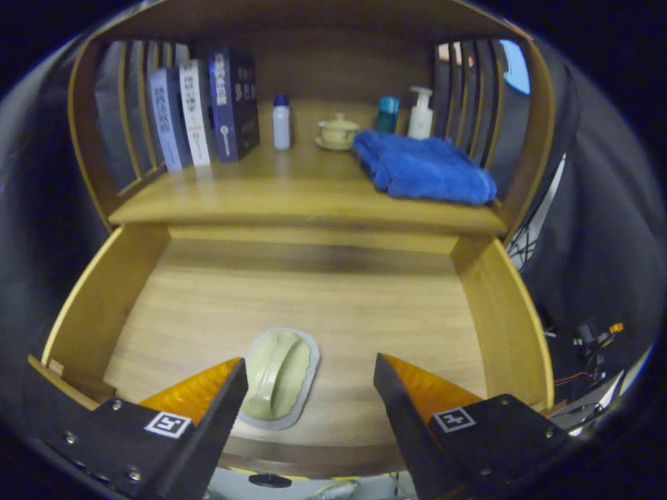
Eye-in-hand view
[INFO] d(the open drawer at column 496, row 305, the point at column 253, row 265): 35.5 centimeters
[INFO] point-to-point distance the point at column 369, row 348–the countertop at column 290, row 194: 24.0 centimeters
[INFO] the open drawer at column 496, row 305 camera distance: 27.1 centimeters
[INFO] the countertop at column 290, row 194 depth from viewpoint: 30.9 centimeters
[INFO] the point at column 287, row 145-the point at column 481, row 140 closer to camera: the point at column 481, row 140
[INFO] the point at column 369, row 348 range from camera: 27.7 centimeters
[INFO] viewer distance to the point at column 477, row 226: 28.8 centimeters
